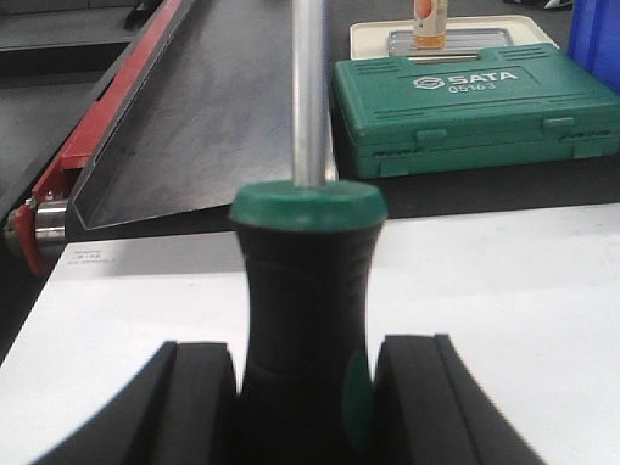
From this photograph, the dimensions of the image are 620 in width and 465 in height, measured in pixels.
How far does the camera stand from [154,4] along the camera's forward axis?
76.36 inches

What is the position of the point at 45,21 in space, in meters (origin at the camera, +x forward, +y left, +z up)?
(2.081, 0.910, 0.729)

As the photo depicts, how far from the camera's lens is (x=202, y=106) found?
95.7 cm

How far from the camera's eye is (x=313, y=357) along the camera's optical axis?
0.10 m

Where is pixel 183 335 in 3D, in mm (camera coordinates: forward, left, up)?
(609, 127, -104)

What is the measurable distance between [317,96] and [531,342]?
48.9cm

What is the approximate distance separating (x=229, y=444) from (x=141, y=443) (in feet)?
0.07

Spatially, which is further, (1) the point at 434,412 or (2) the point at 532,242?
(2) the point at 532,242

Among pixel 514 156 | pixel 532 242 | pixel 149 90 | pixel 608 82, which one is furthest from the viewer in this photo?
pixel 149 90

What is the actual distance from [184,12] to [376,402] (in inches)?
57.52

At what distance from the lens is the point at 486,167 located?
2.536 feet

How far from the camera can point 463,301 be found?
0.62 m

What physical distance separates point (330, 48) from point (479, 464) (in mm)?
1233

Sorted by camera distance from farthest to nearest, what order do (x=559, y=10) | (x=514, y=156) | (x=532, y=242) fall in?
1. (x=559, y=10)
2. (x=514, y=156)
3. (x=532, y=242)

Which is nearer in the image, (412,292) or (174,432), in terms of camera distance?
(174,432)

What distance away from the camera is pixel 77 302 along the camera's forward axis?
26.04 inches

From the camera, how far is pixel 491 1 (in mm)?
1469

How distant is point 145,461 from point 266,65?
105.9 centimetres

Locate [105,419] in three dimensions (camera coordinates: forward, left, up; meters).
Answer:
(0.090, 0.030, -0.028)

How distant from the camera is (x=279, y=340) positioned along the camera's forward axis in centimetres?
10.1

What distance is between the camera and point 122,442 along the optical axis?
0.269 ft

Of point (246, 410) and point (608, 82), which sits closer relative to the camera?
point (246, 410)

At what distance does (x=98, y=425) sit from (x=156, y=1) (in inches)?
80.95
